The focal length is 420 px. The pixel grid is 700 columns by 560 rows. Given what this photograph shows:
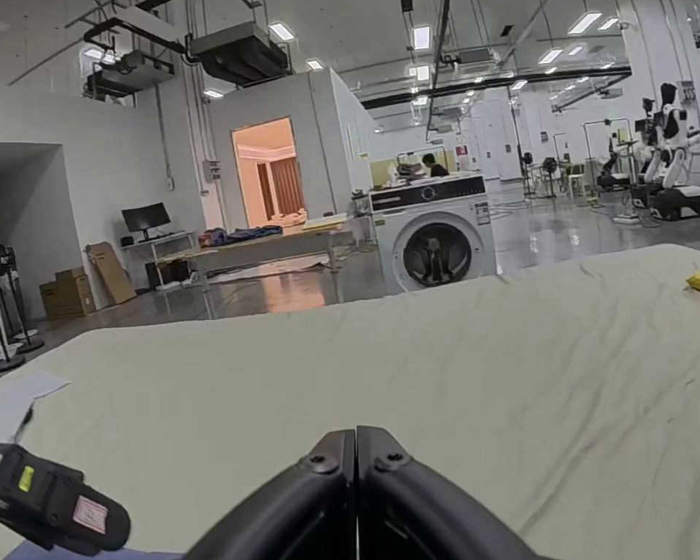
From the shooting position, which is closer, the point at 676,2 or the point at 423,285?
the point at 423,285

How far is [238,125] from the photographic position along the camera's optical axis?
6934 millimetres

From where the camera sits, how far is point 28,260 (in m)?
5.044

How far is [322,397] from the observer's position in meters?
0.637

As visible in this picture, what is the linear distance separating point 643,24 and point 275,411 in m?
7.731

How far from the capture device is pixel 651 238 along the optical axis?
10.791 ft

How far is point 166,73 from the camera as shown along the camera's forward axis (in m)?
5.824

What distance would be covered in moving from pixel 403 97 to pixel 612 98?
14.341ft

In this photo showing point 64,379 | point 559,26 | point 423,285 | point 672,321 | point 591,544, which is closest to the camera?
point 591,544

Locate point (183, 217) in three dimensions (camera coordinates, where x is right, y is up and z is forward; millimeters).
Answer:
(-2836, 1026, 6666)

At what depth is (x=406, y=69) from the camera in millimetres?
8273

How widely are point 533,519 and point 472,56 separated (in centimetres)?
860.3

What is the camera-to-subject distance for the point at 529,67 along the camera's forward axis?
7628 millimetres

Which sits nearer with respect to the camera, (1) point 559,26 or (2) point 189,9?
(2) point 189,9

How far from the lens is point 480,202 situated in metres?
1.984

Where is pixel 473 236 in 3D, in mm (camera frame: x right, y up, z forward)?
(623, 214, 2034)

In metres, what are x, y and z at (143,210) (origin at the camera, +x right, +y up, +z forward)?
(-3.082, 0.998, 5.677)

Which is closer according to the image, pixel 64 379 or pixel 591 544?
pixel 591 544

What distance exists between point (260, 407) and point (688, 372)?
63.2cm

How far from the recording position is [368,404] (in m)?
0.590

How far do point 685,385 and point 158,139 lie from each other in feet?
24.656

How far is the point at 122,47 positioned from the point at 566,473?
7345mm

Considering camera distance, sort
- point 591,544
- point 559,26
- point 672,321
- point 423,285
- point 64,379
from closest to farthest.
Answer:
point 591,544 → point 672,321 → point 64,379 → point 423,285 → point 559,26
